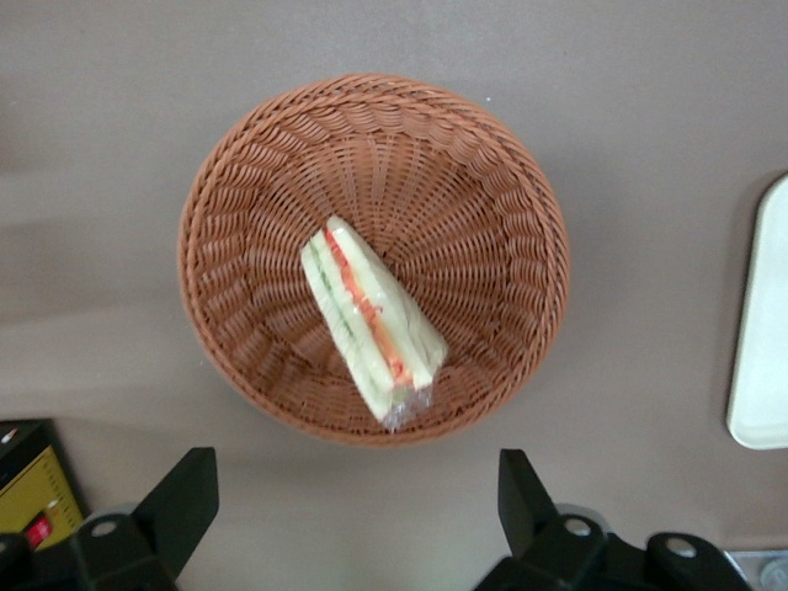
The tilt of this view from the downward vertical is 22°.
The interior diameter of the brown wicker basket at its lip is 10.8 in.
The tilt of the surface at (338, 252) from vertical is 45°.
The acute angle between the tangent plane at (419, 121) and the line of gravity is 22°.
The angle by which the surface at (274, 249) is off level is 5°.
